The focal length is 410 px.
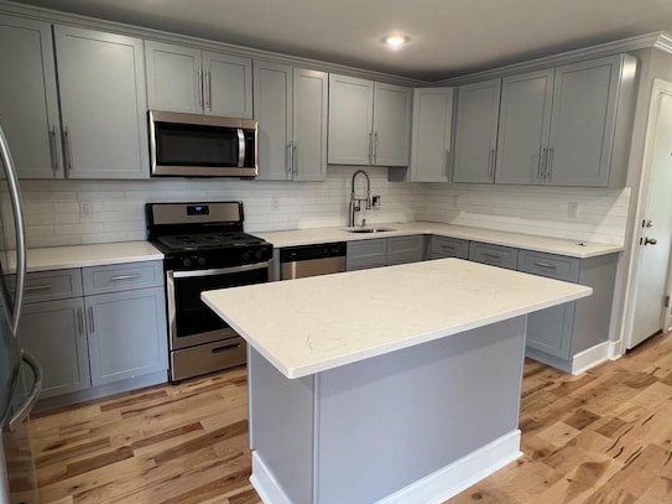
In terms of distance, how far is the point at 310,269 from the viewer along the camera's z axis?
3.36 metres

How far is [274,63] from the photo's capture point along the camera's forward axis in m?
3.20

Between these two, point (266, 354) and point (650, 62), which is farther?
point (650, 62)

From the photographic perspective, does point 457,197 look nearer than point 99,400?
No

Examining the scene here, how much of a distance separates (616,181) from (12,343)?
3.67m

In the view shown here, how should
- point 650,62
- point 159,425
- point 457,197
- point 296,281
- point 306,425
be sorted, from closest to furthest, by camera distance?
point 306,425, point 296,281, point 159,425, point 650,62, point 457,197

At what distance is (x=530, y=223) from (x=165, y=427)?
338 cm

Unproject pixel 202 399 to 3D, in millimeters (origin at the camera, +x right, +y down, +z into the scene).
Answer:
(-869, 951, 2676)

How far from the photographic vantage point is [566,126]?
124 inches

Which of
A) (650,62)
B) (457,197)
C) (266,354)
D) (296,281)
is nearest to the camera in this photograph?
(266,354)

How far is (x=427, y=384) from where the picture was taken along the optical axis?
1720 mm

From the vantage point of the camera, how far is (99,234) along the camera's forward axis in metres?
2.96

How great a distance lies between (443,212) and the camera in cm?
463

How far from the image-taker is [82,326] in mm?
2472

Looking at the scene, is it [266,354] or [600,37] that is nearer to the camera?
[266,354]

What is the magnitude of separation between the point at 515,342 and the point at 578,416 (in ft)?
3.32

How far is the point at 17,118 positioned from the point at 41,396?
5.43 feet

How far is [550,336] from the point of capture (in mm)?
3171

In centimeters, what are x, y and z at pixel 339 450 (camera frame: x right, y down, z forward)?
(1, 72, 151)

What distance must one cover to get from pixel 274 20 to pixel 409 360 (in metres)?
2.30

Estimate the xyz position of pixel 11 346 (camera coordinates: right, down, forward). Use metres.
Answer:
(-1.07, 0.31, 1.34)

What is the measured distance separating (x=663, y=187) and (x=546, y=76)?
1.31 meters

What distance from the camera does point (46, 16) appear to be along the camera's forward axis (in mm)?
2376
